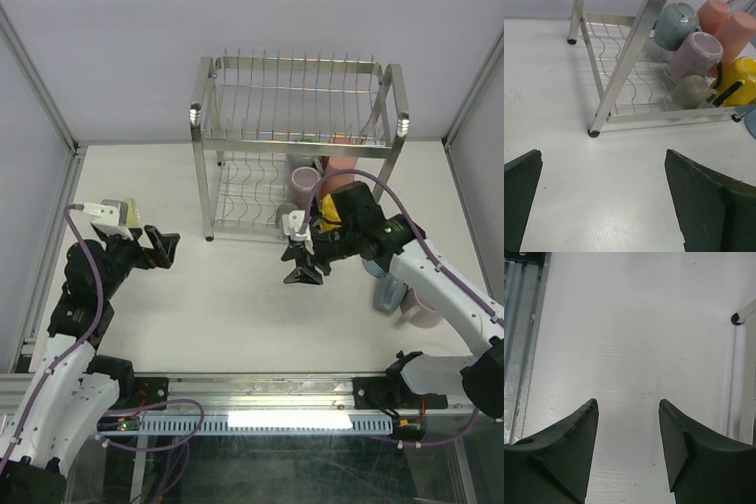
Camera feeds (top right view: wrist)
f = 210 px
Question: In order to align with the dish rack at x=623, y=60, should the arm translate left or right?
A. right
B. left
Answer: A

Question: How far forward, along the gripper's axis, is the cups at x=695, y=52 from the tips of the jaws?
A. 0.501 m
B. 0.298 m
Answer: B

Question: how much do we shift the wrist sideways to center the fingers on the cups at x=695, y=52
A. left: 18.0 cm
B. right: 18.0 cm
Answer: B

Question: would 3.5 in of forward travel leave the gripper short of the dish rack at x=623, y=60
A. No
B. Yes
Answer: B

